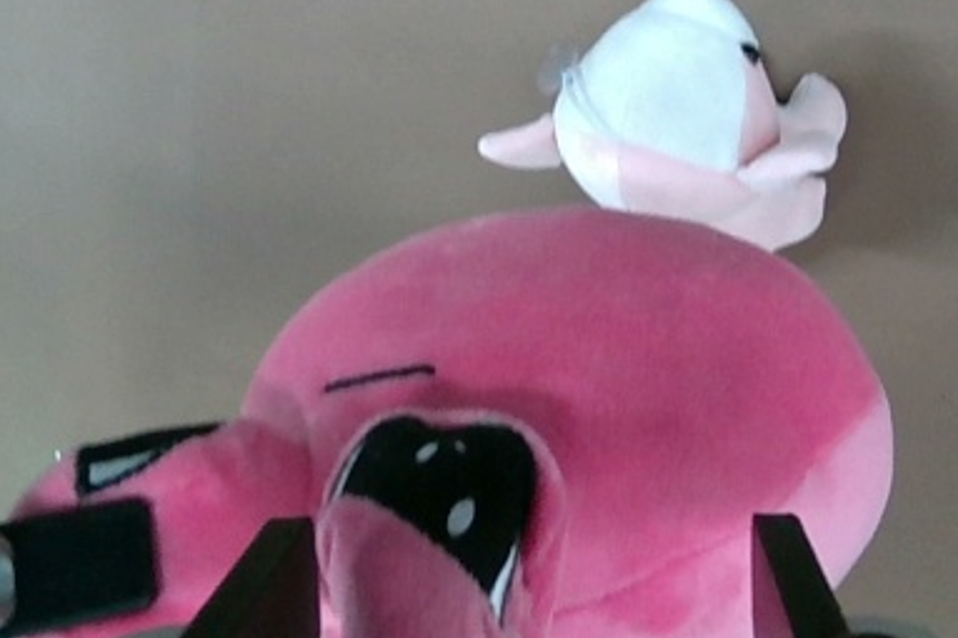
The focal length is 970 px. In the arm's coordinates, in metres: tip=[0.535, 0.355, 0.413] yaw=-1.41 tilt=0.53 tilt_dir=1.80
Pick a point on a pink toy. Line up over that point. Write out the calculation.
Pink toy: at (531, 419)
Where the gripper would land: (562, 525)
Offset right in the image ≈ -0.014 m
Offset up in the image ≈ 0.013 m
Image right, in the arm's axes = (cos(yaw), sin(yaw)) = (cos(-1.41), sin(-1.41)) = (0.160, -0.987)
Image up, in the arm's axes = (-sin(yaw), cos(yaw)) = (0.987, 0.160)
Move = offset right * image right + offset up * image up = -0.014 * (0.160, -0.987) + 0.013 * (0.987, 0.160) = (0.011, 0.016) m
New position = tip + move = (0.535, 0.355) + (0.011, 0.016) = (0.546, 0.371) m
Distance to move = sqrt(0.011^2 + 0.016^2) = 0.019 m
Lined up to begin with (within 0.02 m)? 0.019 < 0.02, so yes
